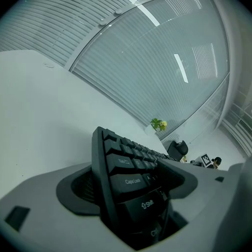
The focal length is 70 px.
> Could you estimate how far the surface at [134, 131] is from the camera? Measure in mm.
408 mm
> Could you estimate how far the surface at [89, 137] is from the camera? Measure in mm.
179 mm
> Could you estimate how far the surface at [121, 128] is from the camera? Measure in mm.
329 mm
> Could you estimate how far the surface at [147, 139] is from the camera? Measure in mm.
485 mm
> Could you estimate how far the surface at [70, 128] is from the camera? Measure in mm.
152 mm
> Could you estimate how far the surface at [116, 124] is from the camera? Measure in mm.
317 mm
